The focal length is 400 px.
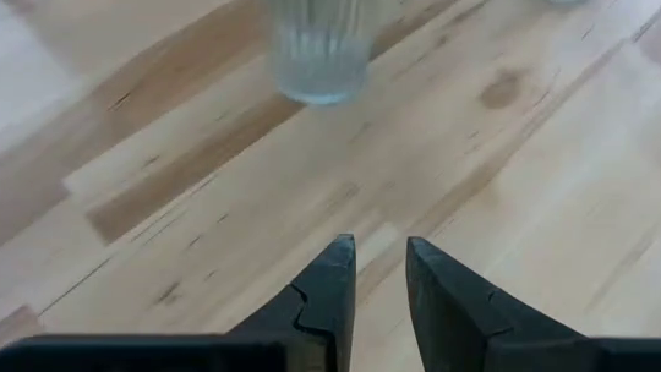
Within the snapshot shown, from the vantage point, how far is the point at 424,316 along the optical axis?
8.8 centimetres

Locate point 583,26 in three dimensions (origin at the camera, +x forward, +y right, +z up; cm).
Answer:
(25.4, 16.8, 10.6)

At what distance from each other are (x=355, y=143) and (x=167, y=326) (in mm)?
129

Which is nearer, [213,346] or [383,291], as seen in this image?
[213,346]

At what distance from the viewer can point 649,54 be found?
24.9cm

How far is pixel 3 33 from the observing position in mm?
233

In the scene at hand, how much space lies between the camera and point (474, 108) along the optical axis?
229mm

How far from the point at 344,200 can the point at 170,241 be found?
88 mm

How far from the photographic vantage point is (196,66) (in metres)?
0.231

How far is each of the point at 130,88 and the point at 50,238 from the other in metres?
0.088

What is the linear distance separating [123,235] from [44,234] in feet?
0.120

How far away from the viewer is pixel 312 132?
21.9 centimetres

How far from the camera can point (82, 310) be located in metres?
0.184

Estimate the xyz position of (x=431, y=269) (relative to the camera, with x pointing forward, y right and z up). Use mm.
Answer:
(82, 21, -18)

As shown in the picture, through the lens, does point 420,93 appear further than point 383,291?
Yes

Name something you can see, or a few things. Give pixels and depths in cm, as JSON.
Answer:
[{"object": "ribbed vase", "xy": [316, 32], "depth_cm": 17.1}]

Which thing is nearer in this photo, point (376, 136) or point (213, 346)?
point (213, 346)

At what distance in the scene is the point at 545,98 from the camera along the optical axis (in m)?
0.233
